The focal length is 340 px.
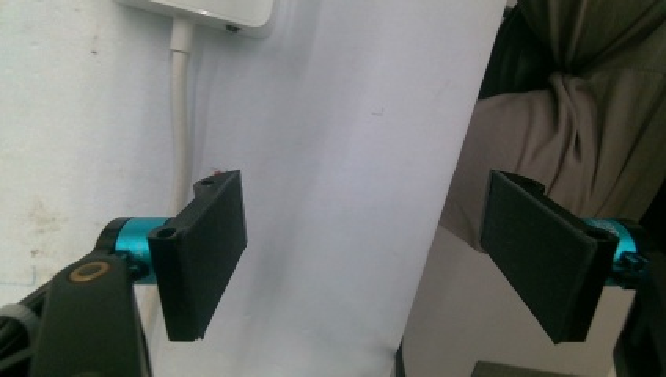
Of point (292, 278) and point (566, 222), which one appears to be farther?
point (292, 278)

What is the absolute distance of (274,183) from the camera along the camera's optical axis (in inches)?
8.41

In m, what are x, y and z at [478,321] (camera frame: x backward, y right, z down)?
(-1.100, 0.470, 0.430)

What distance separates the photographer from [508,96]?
1.348 feet

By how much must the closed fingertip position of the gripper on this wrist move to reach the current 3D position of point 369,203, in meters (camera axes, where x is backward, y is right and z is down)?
(-0.112, 0.015, 0.002)

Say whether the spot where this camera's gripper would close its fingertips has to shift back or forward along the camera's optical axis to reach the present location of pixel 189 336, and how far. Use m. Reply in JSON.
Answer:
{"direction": "back", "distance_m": 0.035}

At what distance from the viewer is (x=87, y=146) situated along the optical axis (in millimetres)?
193

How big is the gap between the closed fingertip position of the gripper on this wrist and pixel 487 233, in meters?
0.046

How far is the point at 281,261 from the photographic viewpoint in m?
0.227

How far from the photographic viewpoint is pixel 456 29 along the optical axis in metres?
0.205

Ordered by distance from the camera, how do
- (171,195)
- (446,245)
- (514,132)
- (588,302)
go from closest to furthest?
(588,302) → (171,195) → (514,132) → (446,245)

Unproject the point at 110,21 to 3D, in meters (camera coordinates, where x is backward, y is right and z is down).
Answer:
(-0.180, -0.118, -0.089)

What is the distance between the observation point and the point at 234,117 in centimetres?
20.1

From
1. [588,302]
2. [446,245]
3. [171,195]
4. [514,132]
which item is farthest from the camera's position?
[446,245]

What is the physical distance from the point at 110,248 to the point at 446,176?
199mm

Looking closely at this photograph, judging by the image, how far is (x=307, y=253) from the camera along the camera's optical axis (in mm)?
229

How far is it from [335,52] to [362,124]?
0.148 feet

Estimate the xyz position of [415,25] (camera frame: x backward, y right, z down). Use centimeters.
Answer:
(-20.1, 4.9, -9.7)

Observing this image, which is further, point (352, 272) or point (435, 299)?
point (435, 299)

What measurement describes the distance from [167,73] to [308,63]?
3.13 inches

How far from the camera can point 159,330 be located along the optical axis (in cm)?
22.7

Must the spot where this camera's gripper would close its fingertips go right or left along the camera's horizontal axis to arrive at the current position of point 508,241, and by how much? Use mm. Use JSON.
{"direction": "right", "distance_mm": 42}

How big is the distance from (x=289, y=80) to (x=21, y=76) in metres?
0.142

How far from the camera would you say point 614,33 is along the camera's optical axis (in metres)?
0.373

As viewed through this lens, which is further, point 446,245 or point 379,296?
point 446,245

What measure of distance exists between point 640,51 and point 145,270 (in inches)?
19.75

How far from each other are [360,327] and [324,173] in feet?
0.388
